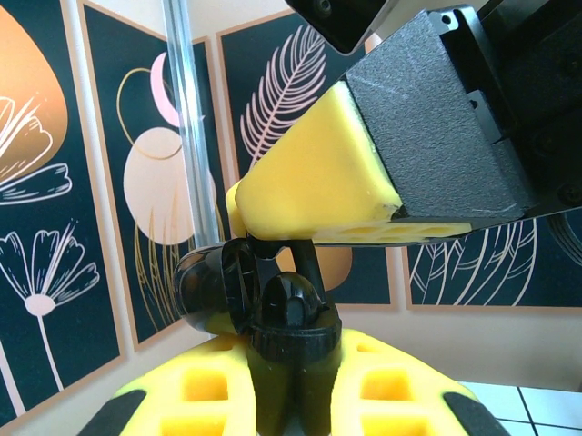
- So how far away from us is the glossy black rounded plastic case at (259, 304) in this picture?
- 83 millimetres
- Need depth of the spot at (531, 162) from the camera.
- 100 millimetres
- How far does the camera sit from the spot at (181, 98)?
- 816 millimetres
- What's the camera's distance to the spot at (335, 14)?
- 132 millimetres
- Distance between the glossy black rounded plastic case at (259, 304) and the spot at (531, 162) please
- 84 millimetres
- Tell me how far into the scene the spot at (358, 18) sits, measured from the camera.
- 133 millimetres
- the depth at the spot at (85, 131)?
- 597 millimetres
